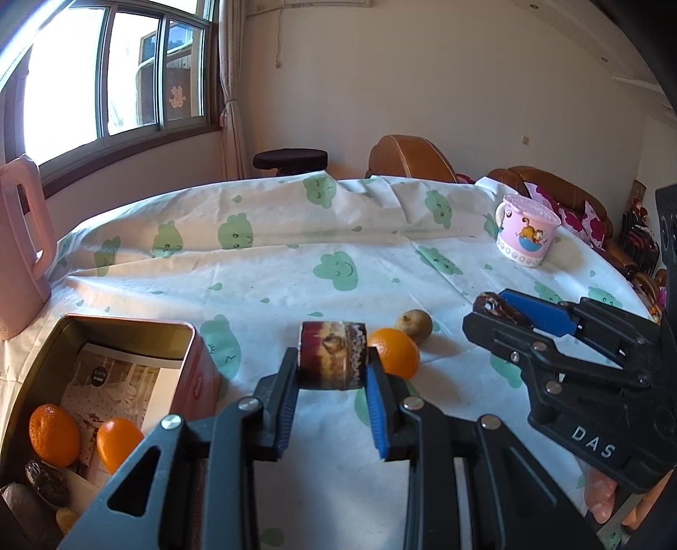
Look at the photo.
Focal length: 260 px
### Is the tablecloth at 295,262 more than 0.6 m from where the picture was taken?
nope

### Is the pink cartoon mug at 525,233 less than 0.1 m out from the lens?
nope

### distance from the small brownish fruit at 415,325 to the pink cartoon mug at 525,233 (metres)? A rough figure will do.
0.26 m

